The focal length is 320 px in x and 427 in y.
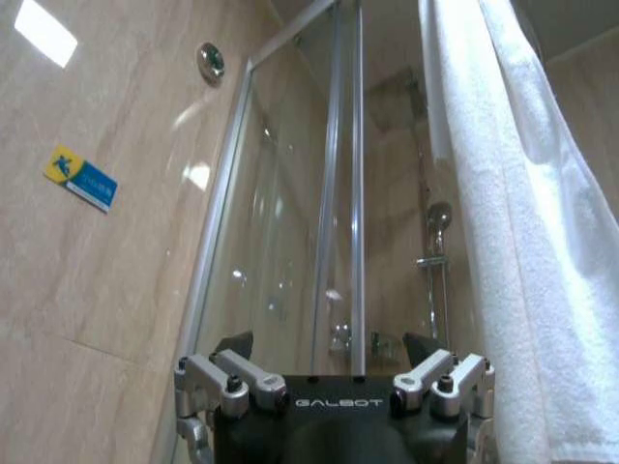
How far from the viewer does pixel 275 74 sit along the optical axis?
1.09m

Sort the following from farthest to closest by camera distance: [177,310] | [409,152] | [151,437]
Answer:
[409,152]
[177,310]
[151,437]

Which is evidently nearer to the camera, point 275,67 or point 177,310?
point 177,310

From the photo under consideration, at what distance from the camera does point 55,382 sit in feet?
1.83

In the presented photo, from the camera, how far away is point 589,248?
0.43m

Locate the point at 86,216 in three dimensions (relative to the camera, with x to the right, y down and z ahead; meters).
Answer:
(-0.469, -0.034, 0.643)

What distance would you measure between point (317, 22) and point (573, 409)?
927 mm

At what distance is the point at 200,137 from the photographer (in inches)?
36.18

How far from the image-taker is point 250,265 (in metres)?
0.90

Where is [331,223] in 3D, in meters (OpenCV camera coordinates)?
(0.033, -0.022, 0.635)

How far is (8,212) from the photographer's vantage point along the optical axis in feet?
1.80

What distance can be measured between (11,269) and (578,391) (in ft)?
2.77

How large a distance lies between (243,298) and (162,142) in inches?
14.55

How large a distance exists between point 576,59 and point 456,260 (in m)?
0.84

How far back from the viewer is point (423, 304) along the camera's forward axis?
1.31 m

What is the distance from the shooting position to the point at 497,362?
383mm

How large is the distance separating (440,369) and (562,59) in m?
1.72

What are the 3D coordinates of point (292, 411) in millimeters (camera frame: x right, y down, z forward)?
(-8, 50, 121)

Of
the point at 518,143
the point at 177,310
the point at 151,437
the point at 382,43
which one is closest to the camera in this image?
the point at 518,143

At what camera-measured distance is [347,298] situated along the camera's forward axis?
0.57m

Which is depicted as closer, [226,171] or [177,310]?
[177,310]

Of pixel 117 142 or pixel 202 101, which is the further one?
pixel 202 101

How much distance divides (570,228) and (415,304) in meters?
0.88
